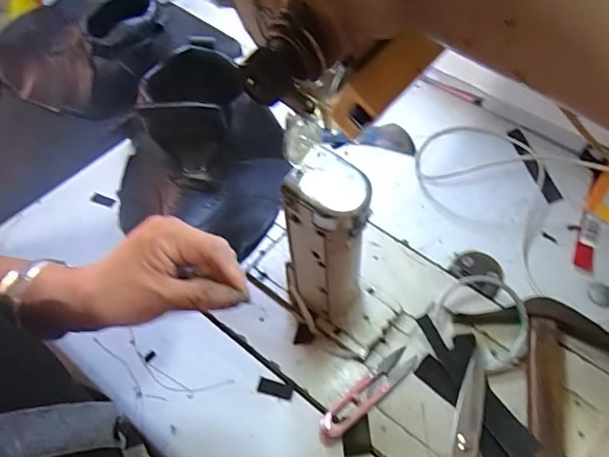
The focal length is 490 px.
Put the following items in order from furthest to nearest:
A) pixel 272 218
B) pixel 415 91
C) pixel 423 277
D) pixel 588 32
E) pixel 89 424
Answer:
1. pixel 415 91
2. pixel 272 218
3. pixel 423 277
4. pixel 89 424
5. pixel 588 32

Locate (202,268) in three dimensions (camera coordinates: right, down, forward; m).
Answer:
(-0.063, 0.025, 0.313)

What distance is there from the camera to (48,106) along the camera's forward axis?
596 millimetres

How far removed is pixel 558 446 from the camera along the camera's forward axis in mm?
363

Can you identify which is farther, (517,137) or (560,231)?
(517,137)

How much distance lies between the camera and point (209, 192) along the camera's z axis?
1.661 feet

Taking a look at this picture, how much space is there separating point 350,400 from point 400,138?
0.313 meters

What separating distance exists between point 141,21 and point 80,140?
150 mm

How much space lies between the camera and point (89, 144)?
576 mm

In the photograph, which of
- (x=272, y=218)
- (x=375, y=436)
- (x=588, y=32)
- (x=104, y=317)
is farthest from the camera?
(x=272, y=218)

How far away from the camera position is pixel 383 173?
0.533 m

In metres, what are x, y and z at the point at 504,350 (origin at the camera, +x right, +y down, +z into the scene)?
(0.180, 0.110, 0.421)

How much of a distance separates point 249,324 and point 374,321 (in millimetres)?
115

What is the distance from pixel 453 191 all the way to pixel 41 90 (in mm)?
496

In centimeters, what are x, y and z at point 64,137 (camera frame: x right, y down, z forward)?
(-27.1, -10.4, 58.0)

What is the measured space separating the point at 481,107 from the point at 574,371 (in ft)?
1.139

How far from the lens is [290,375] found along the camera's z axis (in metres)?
0.427

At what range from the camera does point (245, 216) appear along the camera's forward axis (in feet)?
1.662

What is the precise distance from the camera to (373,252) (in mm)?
489

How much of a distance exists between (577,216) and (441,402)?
0.256 meters

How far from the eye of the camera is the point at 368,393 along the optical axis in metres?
0.406

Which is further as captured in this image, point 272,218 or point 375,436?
point 272,218
